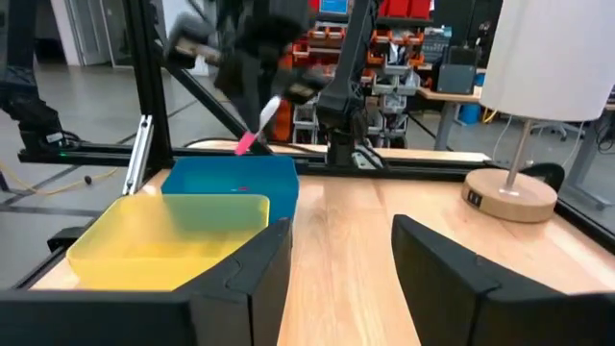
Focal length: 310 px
> State the lateral offset of the blue bin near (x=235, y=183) with respect to the gripper tips.
Just about 132 millimetres left.
> how far forward must the claw go to be level with the blue bin
378 millimetres in the pointing direction.
